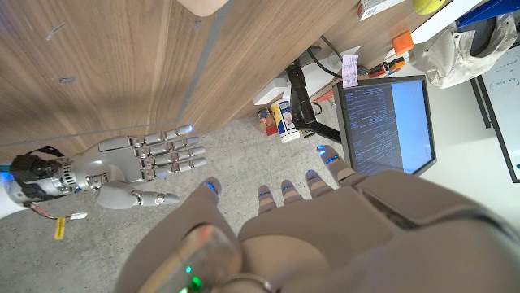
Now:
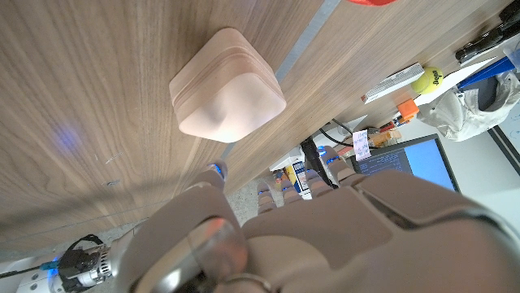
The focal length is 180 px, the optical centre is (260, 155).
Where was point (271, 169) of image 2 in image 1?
[256, 103]
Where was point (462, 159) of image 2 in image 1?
[441, 111]
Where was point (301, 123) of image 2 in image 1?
[288, 31]
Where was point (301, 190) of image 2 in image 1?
[286, 129]
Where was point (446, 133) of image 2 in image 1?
[433, 78]
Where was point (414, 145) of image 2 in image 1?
[401, 83]
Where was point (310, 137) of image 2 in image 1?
[298, 63]
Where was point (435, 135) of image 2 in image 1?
[423, 76]
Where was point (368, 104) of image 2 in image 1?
[364, 24]
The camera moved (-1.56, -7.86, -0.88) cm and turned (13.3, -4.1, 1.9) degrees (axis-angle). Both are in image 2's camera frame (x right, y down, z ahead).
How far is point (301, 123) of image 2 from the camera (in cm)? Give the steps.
In image 1: (288, 31)
Lens distortion: small, but non-square pixels can throw off triangulation
Depth ≈ 42.9 cm
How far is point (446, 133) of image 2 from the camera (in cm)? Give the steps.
In image 1: (433, 78)
Lens distortion: small, but non-square pixels can throw off triangulation
Depth ≈ 101.9 cm
